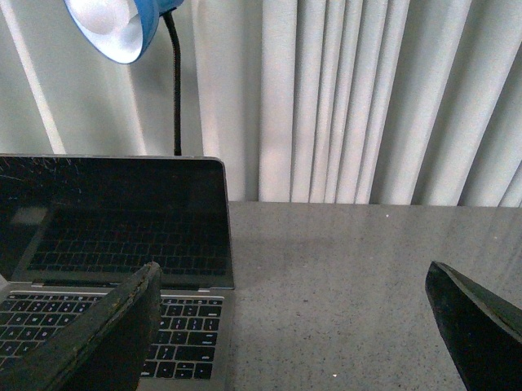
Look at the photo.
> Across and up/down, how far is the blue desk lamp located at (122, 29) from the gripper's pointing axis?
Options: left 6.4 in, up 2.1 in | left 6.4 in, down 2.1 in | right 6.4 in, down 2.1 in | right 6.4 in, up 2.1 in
left 6.4 in, up 2.1 in
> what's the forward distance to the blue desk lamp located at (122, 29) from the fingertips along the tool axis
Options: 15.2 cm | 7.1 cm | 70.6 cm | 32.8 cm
32.8 cm
